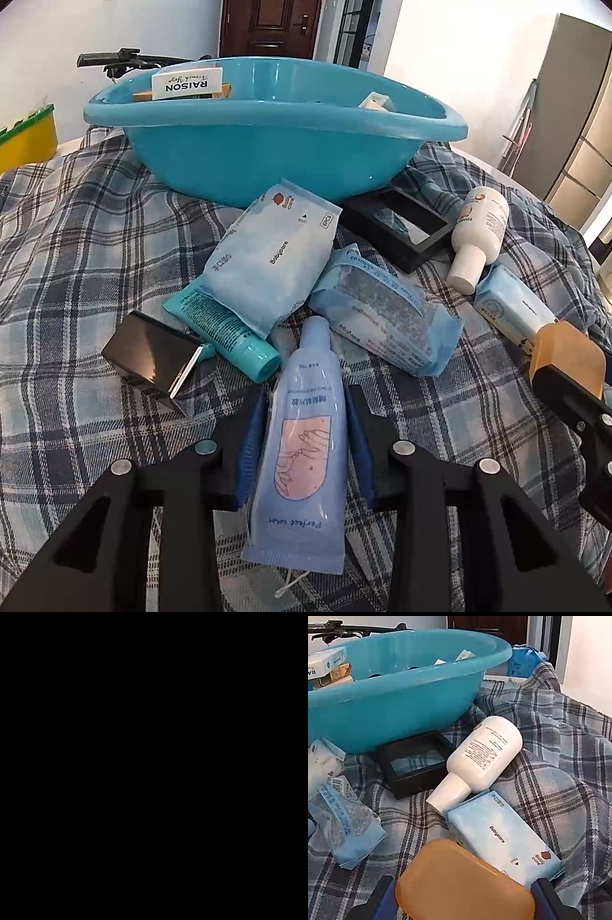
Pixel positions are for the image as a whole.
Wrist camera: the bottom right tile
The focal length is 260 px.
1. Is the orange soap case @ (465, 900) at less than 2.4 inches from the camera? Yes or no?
no
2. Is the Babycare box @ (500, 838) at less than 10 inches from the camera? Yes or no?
yes
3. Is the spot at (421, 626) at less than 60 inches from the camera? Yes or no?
no
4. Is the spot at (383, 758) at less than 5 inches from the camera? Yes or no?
no
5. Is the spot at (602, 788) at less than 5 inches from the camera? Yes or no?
no
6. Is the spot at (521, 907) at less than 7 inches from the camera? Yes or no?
yes
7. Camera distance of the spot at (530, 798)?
7.1 inches
